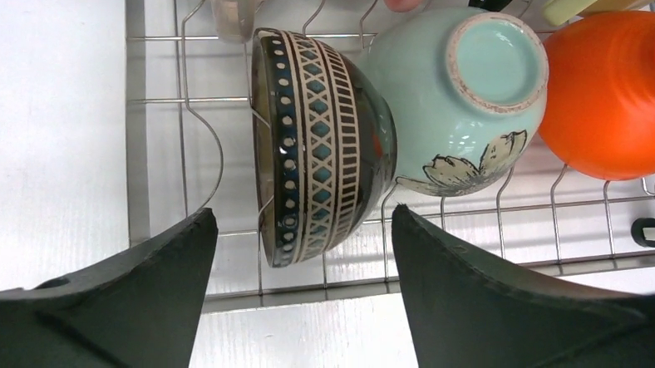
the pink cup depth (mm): 204
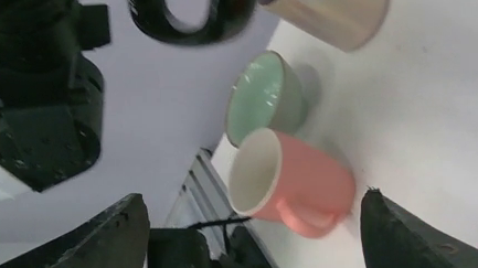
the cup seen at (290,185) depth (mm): 401
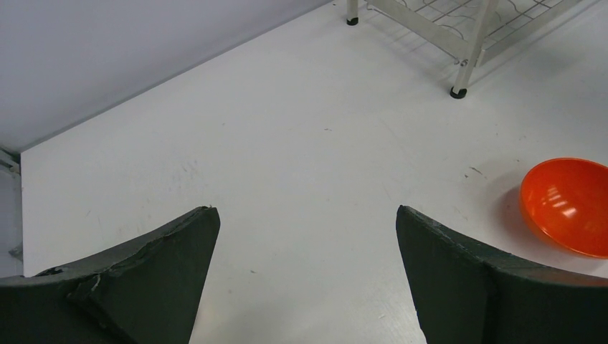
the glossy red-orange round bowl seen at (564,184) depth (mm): 357
